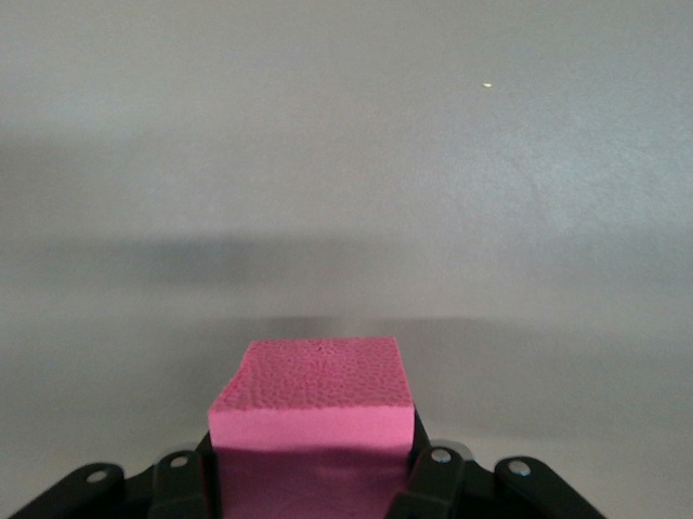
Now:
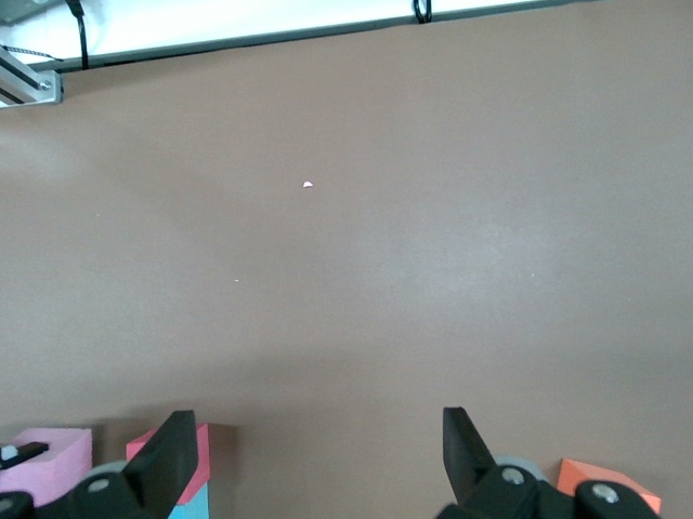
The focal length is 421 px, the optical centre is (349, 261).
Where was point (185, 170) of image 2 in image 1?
out of view
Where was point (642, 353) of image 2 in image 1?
out of view
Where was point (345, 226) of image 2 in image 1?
out of view
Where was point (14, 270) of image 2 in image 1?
[44, 20]
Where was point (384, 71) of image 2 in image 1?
out of view
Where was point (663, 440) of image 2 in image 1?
out of view
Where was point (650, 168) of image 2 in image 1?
out of view
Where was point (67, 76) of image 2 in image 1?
out of view
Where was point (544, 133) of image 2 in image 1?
out of view
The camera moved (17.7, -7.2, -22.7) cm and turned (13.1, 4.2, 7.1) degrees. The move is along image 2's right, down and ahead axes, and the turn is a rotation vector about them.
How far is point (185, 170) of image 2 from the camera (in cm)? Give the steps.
In image 1: out of view, so can't triangulate
Depth ≈ 49.2 cm
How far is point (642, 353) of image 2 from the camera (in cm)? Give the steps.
In image 1: out of view, so can't triangulate
Depth ≈ 44.9 cm
